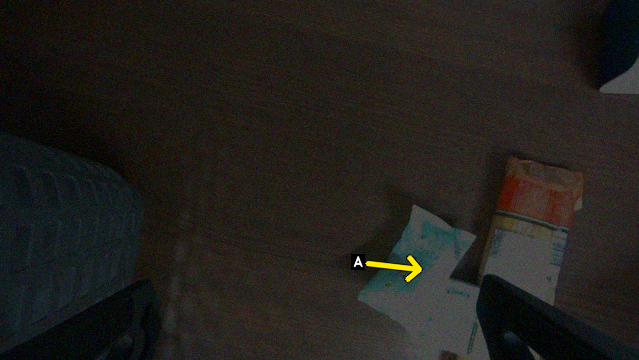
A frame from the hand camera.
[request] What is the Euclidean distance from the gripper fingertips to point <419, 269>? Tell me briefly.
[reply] Approximately 271 mm.
